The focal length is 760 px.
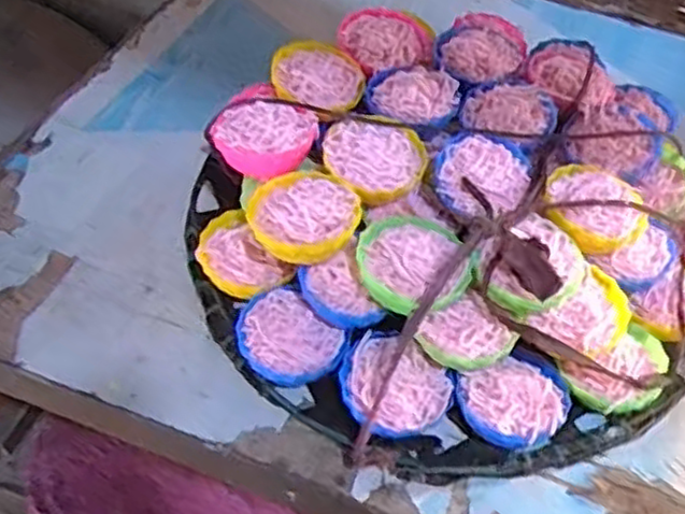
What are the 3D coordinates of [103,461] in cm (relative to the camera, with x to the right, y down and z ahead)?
(-19.2, 16.4, 64.3)

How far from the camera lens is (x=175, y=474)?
0.646 m

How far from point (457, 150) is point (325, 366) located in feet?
0.485

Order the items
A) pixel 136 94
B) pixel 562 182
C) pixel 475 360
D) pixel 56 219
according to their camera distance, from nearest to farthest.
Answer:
pixel 475 360
pixel 562 182
pixel 56 219
pixel 136 94

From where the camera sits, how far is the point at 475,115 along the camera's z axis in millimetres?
484

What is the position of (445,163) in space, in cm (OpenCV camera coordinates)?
(6.1, -5.5, 44.5)

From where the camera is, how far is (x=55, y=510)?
0.633 meters

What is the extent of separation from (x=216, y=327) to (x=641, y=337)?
0.247 metres

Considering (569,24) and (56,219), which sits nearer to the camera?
(56,219)

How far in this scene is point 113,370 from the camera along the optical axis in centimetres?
43.3

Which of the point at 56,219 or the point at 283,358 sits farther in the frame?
the point at 56,219

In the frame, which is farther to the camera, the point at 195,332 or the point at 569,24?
the point at 569,24

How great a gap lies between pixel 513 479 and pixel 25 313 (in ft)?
0.947

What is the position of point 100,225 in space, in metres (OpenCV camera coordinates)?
(-0.155, -0.021, 0.500)

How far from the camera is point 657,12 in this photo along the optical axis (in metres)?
0.872

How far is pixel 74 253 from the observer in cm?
48.7

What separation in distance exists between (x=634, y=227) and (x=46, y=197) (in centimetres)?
37.4

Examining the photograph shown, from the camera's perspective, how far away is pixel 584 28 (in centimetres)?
68.1

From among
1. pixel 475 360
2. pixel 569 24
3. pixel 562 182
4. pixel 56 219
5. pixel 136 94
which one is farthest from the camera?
pixel 569 24

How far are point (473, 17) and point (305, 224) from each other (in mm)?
266

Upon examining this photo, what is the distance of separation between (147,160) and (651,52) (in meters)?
0.447

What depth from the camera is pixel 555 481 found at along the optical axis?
414 millimetres

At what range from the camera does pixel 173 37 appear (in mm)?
634
